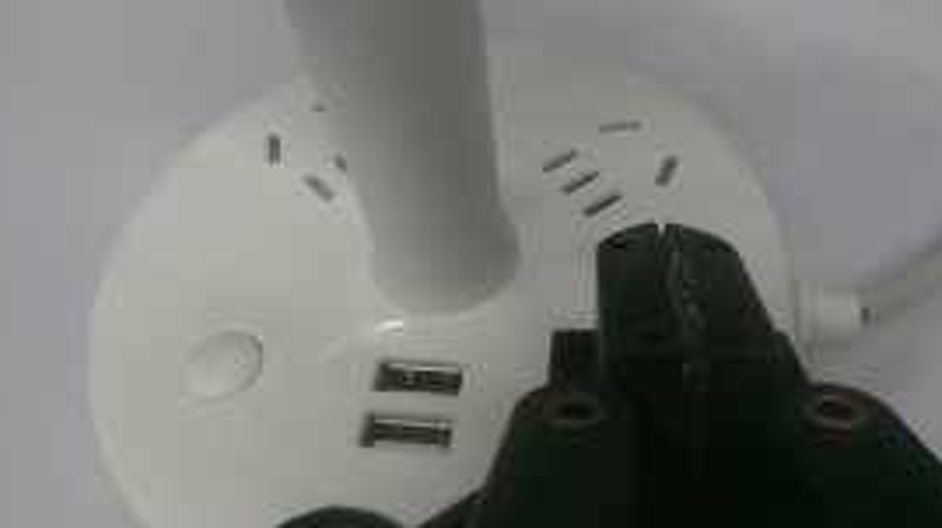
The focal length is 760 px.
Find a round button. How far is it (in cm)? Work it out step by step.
Pixel: (222, 361)
Endpoints: (183, 367), (260, 367)
Span in the image = 260 − 183 = 77 px
Real span ≈ 1.2 cm
Depth = focal length × real span / span in the image = 760 × 1.2 / 77 = 11.8 cm
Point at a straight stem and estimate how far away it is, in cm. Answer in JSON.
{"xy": [376, 57], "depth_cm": 8.4}
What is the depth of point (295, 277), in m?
0.12
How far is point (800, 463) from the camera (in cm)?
6.7
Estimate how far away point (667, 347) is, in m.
0.08
